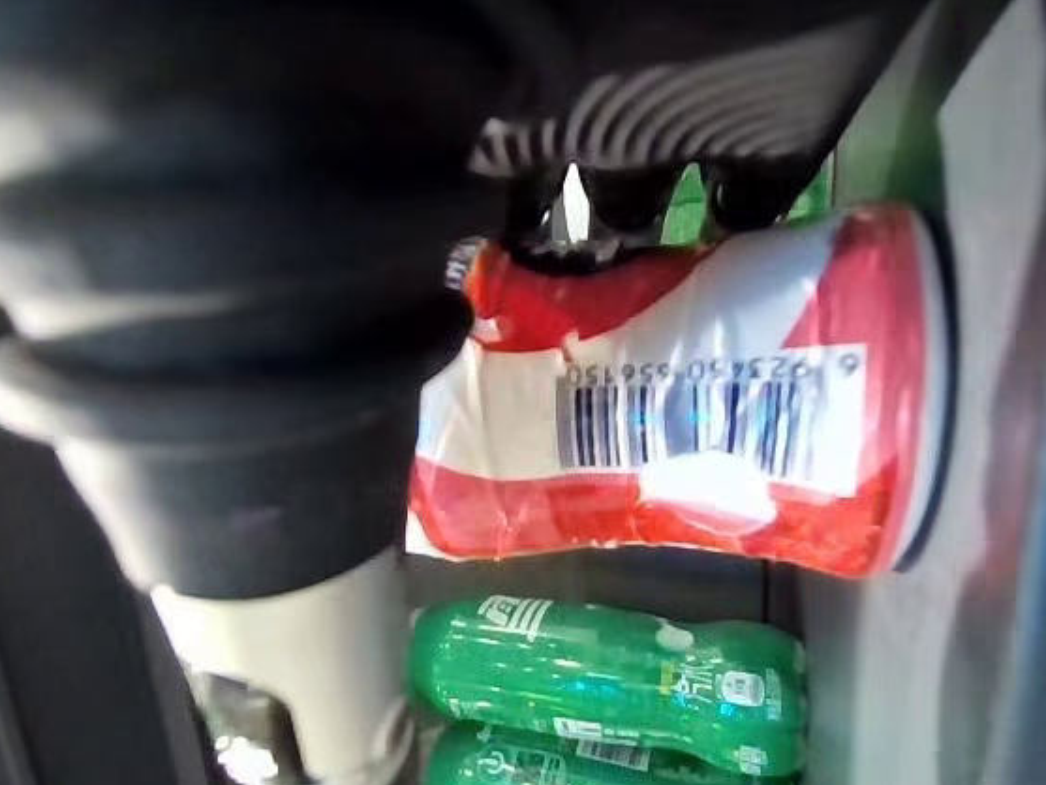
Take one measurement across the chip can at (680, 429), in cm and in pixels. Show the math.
Real size ≈ 4.9 cm
Edge pixels: (676, 547), (688, 249)
Size in the image = √((688 − 676)² + (547 − 249)²) = 298 px
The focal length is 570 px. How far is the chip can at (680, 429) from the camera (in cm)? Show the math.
Distance = focal length × real size / size in the image = 570 × 4.9 / 298 = 9.4 cm
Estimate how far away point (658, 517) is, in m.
0.094
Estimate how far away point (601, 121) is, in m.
0.069
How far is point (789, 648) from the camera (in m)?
0.229
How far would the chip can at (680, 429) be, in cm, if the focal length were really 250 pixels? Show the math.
Distance = focal length × real size / size in the image = 250 × 4.9 / 298 = 4.1 cm
